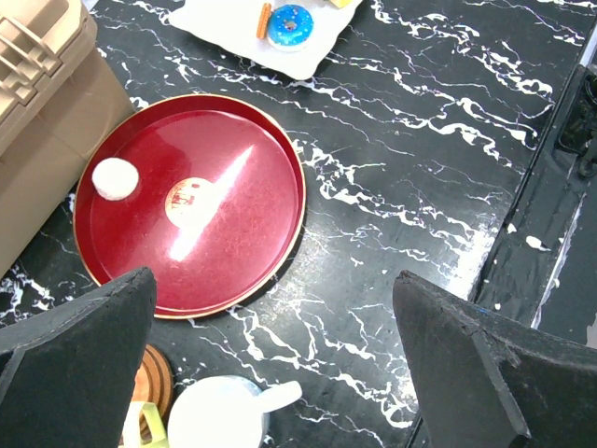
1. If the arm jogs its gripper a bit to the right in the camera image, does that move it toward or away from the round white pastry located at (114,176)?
away from
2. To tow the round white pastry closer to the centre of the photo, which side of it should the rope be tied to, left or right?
right
